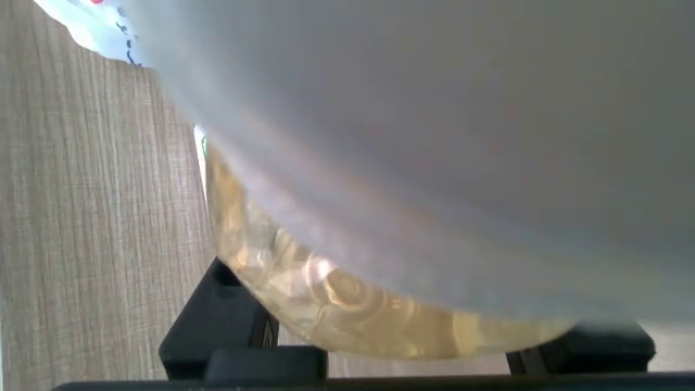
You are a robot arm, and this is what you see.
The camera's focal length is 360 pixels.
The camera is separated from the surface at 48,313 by 7.7 in.
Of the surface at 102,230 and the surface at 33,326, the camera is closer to the surface at 33,326.
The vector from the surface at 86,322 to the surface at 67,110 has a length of 5.4 in.
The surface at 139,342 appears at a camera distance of 8.5 in.
